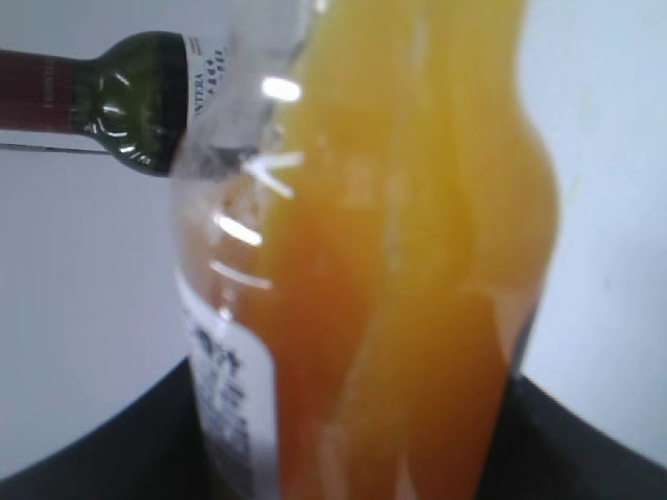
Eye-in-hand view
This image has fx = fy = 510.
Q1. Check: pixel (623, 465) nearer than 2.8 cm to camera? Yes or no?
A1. No

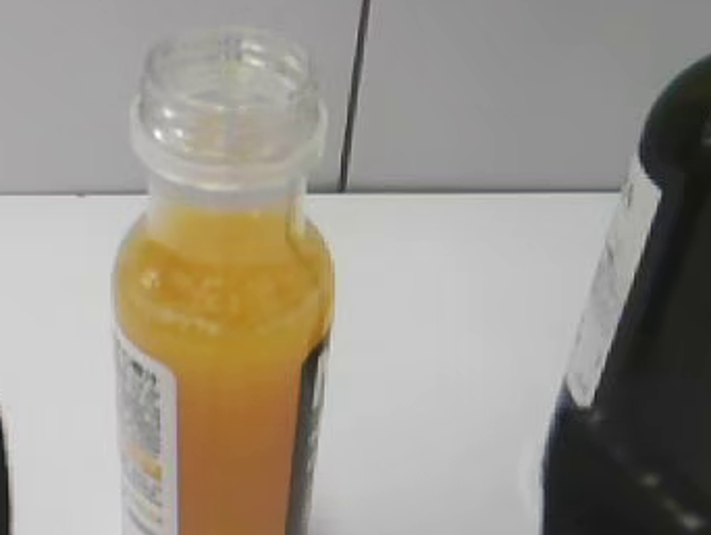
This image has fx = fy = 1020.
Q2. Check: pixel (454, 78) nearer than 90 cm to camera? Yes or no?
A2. Yes

